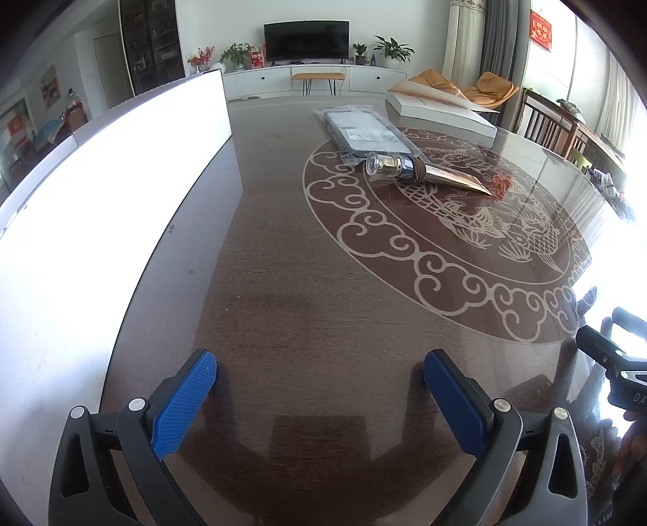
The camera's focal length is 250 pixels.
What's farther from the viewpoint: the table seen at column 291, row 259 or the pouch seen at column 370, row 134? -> the pouch
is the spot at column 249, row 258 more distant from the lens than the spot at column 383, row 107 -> no
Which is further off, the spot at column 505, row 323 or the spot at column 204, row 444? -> the spot at column 505, row 323
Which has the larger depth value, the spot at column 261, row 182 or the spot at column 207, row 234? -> the spot at column 261, row 182
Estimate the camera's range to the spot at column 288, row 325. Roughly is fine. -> approx. 13 cm
